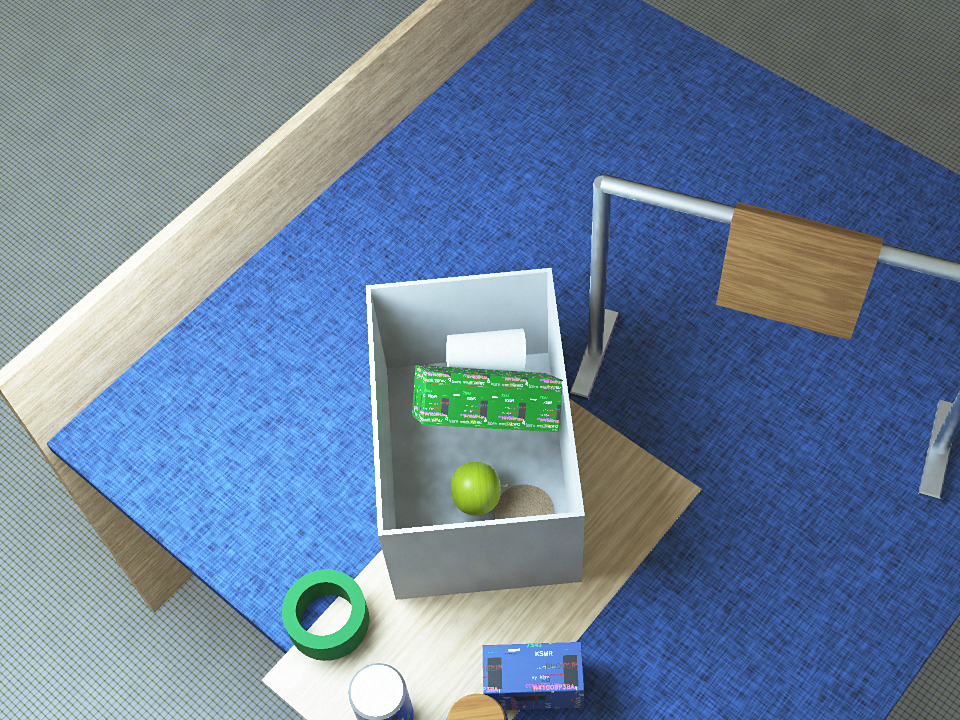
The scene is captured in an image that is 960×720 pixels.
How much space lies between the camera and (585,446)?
203.0 cm

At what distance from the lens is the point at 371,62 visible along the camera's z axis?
86.54 inches

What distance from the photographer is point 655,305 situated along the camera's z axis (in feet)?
7.063

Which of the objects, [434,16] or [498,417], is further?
[434,16]

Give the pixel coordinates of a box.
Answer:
(486, 398)

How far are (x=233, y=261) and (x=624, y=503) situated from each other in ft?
2.413

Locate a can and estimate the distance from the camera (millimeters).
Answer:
(380,694), 1740 millimeters

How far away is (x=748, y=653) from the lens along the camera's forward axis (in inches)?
73.22

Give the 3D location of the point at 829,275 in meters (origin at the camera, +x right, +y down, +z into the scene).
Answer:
(0.436, -0.105, 1.723)

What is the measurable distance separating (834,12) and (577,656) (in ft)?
7.053

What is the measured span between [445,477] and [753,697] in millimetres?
528

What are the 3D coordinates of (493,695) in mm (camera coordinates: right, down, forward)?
(17, 431, 1778)

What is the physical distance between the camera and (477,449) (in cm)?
203.3

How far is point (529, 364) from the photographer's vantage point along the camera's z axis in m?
2.103

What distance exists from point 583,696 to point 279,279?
2.753 ft

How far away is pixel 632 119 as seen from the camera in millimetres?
2348

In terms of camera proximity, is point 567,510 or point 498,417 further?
point 567,510

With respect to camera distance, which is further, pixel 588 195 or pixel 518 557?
pixel 588 195

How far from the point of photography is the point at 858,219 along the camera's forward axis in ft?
7.280
